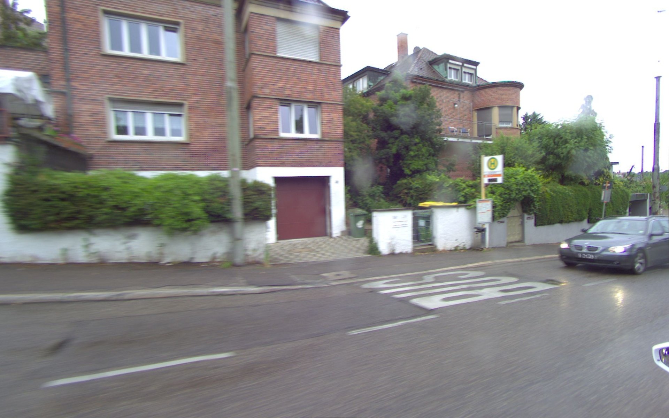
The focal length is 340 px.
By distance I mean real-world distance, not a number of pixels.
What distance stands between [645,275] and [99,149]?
16.7 meters

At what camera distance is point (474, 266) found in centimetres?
998

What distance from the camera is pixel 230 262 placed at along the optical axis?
8628 mm

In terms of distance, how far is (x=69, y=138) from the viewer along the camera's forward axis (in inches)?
386

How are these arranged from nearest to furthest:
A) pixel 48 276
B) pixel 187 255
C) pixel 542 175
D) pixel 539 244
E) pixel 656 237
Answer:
pixel 48 276, pixel 187 255, pixel 656 237, pixel 539 244, pixel 542 175

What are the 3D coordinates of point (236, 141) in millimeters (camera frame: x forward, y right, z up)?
(8327, -2442, 1631)

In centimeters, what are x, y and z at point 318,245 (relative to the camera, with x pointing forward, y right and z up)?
(1237, -65, -118)

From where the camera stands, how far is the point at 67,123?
37.6ft

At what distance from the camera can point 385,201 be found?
18147 mm

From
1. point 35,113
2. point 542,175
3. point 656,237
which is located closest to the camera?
point 656,237

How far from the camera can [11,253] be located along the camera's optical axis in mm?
7297

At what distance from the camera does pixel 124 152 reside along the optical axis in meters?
12.2

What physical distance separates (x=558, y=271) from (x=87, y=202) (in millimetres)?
11586

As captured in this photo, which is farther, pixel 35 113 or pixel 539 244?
pixel 539 244

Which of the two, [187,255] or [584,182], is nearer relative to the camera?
[187,255]

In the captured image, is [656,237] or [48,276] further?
[656,237]

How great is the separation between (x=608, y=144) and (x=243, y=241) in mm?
19234

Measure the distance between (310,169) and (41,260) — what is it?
836 centimetres

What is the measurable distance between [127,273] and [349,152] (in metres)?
10.9

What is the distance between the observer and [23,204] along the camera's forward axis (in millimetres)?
6981

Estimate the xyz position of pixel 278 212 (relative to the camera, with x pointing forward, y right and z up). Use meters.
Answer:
(13.26, -2.28, -0.03)

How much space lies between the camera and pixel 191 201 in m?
7.86

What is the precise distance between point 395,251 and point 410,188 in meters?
5.78
